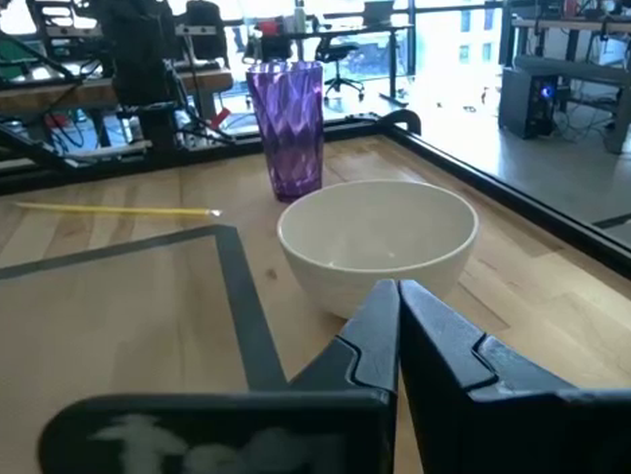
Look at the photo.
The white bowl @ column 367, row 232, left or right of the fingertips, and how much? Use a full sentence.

Taken left-right from the claw, the white bowl is located 7mm left.

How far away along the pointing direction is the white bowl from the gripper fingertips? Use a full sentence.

The remaining forward travel before the fingers are even with the white bowl is 271mm.

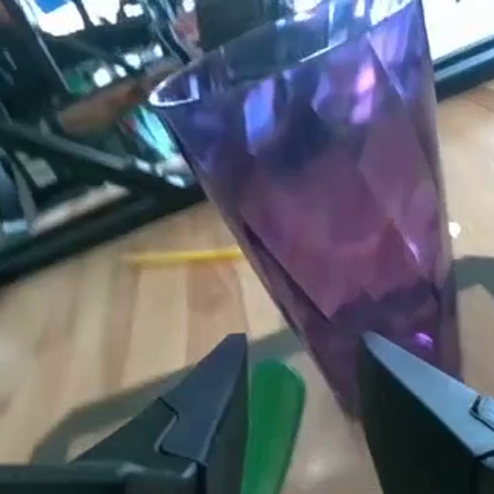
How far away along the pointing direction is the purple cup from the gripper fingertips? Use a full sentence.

The remaining forward travel before the fingers are even with the purple cup is 41mm.

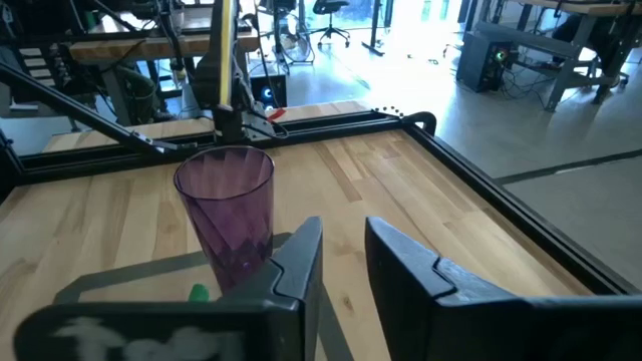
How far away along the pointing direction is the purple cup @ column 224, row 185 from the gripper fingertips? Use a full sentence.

The remaining forward travel before the fingers are even with the purple cup is 220mm.

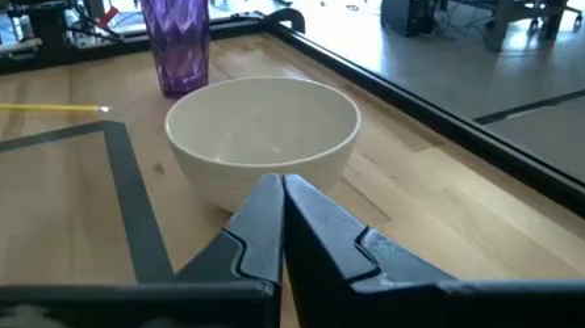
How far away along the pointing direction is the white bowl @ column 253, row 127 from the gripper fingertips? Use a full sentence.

The remaining forward travel before the fingers are even with the white bowl is 270mm.

